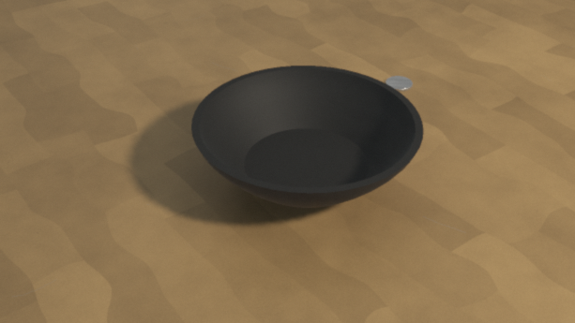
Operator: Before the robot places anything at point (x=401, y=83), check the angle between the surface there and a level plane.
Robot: about 1°
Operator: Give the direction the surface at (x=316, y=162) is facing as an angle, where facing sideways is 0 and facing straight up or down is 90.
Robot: about 90°
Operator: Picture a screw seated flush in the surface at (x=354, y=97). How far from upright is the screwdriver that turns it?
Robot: about 52°
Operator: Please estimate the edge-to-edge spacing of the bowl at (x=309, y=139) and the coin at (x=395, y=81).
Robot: about 2.4 inches
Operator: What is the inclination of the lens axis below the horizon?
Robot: about 36°
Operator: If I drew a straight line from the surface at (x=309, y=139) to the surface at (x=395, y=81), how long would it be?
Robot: about 4.0 inches
